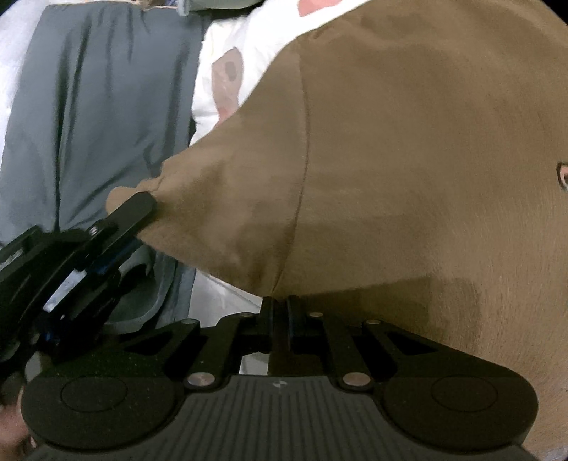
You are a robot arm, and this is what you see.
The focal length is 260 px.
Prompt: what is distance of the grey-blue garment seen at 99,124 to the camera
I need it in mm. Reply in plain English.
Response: Its depth is about 331 millimetres.

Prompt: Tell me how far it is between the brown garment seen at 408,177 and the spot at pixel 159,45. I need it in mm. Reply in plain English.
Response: It's about 436 millimetres.

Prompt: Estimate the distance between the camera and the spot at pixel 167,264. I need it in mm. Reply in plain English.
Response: 262 millimetres or so.

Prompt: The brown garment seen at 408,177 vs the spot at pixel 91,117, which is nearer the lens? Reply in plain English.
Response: That's the brown garment seen at 408,177.

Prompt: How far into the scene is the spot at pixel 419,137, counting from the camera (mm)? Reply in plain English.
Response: Looks like 118 millimetres.

